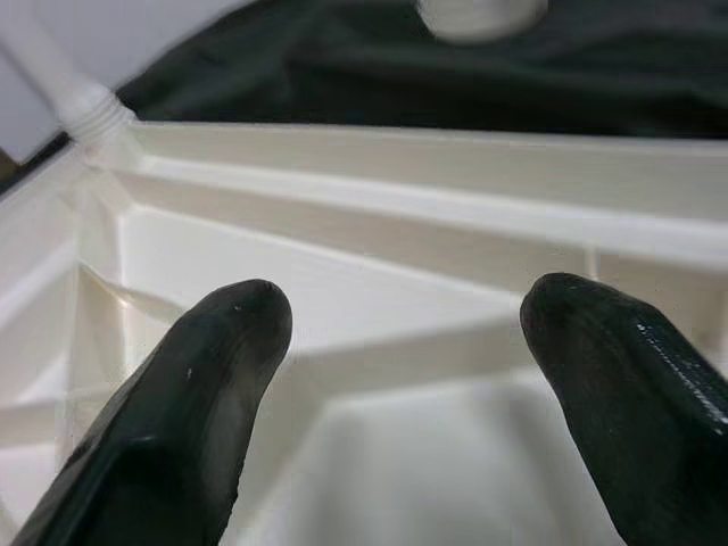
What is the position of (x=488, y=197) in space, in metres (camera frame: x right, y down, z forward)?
(0.049, -0.030, 0.186)

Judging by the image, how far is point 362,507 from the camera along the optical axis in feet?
0.444

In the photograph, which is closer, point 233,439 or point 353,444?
point 233,439

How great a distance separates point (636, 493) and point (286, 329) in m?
0.068

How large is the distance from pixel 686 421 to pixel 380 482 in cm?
9.9

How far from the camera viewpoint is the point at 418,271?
187 mm

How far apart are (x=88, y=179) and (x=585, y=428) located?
1.136ft

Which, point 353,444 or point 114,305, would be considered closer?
point 353,444

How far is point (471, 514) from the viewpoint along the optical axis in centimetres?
12.2

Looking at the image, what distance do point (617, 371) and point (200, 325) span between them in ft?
0.209

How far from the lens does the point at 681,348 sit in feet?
0.208

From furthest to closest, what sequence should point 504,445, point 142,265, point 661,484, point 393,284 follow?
point 142,265 → point 393,284 → point 504,445 → point 661,484

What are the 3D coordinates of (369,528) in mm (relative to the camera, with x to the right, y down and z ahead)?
(1, 72, 131)

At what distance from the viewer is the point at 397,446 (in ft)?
0.470

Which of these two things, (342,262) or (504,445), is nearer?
(504,445)

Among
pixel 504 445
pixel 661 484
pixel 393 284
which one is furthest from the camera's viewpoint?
pixel 393 284

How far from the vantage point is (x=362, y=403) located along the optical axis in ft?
0.515

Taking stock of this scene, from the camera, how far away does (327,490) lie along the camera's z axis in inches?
5.60

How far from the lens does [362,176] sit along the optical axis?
0.218 metres

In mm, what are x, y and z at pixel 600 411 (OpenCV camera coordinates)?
(37, 22, 74)

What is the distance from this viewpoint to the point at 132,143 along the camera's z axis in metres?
0.318

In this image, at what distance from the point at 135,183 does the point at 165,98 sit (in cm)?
18.4
